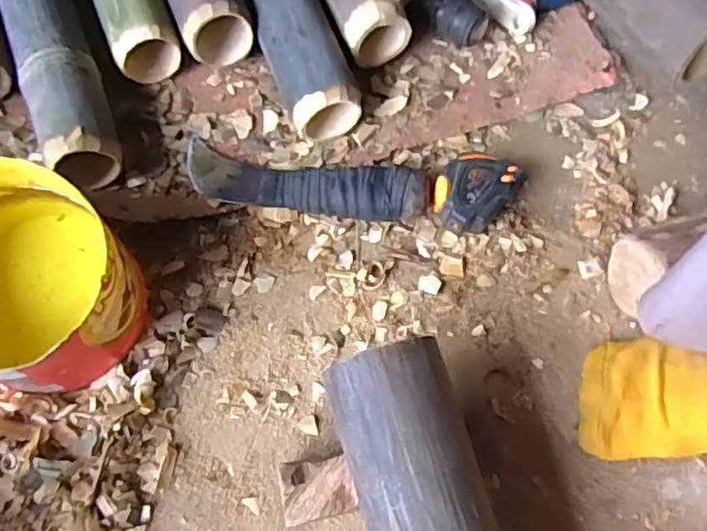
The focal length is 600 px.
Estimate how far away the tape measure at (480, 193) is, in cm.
50.5
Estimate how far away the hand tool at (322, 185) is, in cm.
50.4
